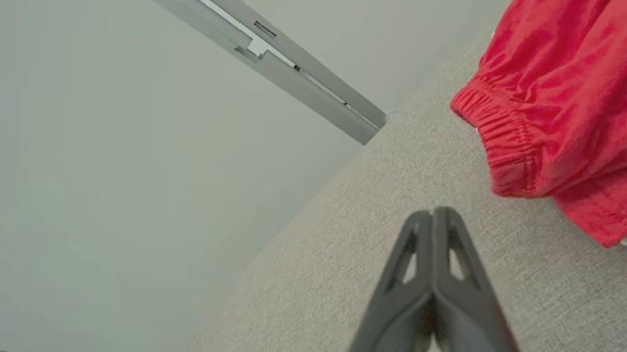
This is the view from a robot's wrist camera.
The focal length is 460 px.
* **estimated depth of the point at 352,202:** 41 centimetres
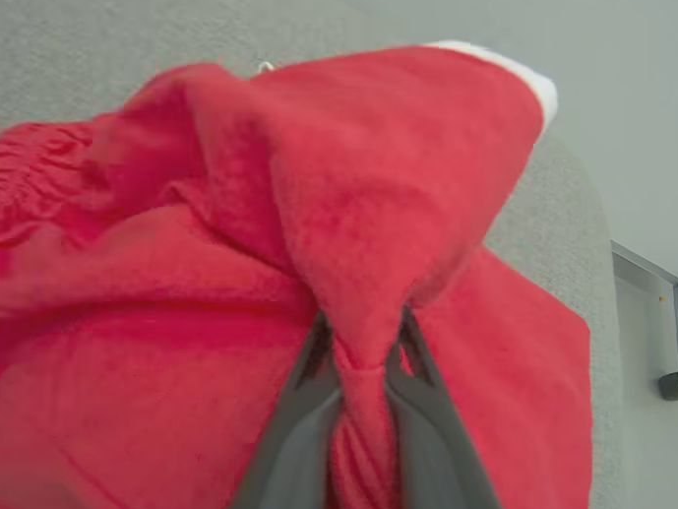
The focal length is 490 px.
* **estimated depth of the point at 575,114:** 67 centimetres
